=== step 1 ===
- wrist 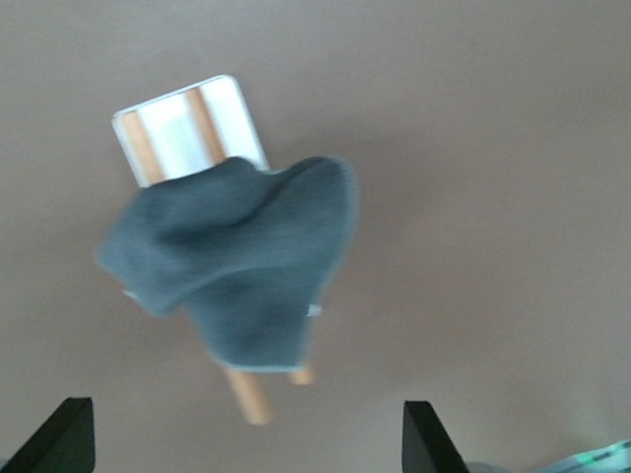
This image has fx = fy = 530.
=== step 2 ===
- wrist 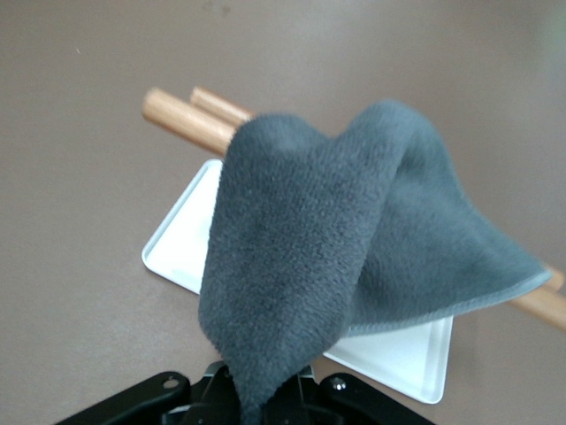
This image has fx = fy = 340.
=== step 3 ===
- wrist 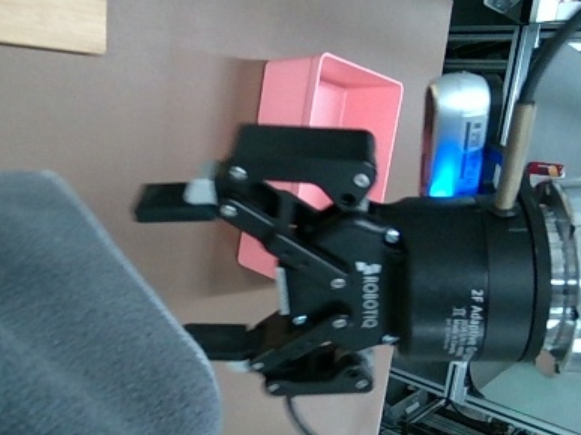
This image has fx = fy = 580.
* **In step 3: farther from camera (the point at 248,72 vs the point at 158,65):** point at 248,72
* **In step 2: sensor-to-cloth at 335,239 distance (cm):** 10.6
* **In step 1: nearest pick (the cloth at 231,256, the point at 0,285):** cloth at 231,256
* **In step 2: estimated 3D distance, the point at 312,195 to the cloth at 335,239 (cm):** 1.6
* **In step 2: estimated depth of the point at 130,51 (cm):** 32.9
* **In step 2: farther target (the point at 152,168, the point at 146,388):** point at 152,168
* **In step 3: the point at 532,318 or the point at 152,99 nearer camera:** point at 532,318
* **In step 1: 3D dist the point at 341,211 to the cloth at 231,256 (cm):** 8.5
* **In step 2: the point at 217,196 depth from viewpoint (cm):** 12.1
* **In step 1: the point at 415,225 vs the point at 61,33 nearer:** point at 61,33
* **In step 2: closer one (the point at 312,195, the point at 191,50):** point at 312,195
